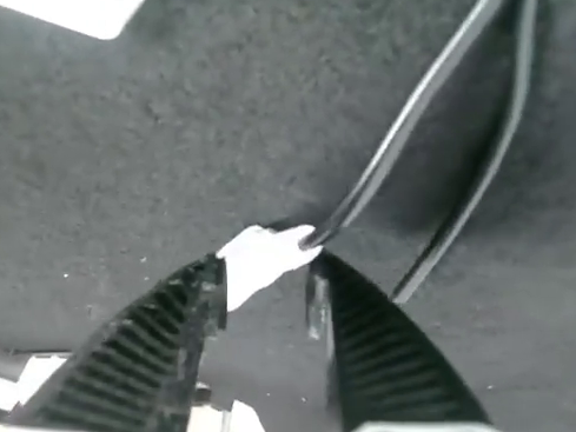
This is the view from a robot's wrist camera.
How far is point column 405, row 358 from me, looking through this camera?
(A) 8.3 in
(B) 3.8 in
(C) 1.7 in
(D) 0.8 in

(B)

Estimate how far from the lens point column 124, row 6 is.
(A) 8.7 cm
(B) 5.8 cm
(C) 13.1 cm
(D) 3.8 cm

(A)

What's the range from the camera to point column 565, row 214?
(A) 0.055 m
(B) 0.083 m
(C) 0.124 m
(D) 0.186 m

(C)

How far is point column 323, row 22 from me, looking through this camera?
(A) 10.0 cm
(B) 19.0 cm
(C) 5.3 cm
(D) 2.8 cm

(A)

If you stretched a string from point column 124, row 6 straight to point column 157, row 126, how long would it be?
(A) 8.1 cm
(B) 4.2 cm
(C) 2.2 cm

(B)

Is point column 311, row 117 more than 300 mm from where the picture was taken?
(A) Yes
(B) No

(B)

